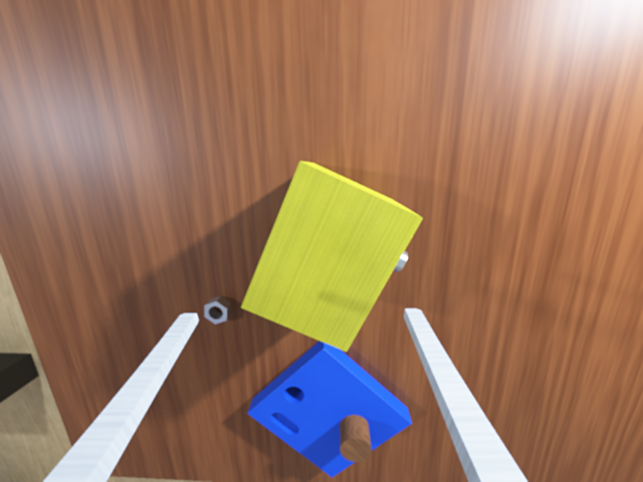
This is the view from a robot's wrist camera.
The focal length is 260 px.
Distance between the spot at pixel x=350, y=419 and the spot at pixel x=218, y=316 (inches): 5.7 inches
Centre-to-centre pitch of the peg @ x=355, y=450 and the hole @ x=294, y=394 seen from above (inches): 2.5 inches
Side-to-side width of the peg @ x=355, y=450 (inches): 1.0 inches
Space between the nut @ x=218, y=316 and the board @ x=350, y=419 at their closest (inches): 2.9 inches
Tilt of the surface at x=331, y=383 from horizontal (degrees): 0°
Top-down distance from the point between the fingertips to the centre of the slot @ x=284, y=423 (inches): 6.9 inches
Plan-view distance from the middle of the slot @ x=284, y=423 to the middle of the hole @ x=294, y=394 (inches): 1.4 inches
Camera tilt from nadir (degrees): 16°
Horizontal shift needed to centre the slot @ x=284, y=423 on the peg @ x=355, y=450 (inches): 2.5 inches
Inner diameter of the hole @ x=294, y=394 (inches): 0.7 inches
